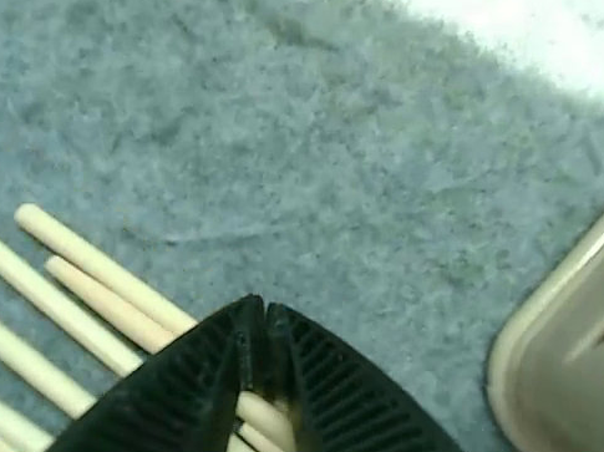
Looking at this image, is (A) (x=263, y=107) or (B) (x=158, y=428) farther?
(A) (x=263, y=107)

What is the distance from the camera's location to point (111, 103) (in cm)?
12.9

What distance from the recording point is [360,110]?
0.127m

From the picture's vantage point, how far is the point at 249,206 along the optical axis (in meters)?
0.126

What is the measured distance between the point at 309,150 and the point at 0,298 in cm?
7.6

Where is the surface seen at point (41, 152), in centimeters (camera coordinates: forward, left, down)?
(12.8, 6.0, -1.7)

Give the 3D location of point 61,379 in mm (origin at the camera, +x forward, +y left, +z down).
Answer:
(118, 50, 32)

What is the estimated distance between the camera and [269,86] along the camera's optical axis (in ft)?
0.422

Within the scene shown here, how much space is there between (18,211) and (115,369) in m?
0.042

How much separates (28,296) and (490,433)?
102mm

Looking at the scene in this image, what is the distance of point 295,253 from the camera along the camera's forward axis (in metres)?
0.124

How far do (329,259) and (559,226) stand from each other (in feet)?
0.166

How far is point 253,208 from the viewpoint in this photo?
0.411 feet

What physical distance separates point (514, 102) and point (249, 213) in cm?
6.5

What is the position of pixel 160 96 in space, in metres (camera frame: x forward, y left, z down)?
(0.129, 0.033, -0.030)

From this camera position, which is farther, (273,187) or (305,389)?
(273,187)

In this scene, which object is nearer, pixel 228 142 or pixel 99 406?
pixel 99 406

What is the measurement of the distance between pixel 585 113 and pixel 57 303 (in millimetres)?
122

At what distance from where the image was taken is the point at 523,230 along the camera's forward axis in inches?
4.84

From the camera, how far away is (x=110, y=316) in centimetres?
12.1

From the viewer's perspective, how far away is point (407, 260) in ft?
0.403
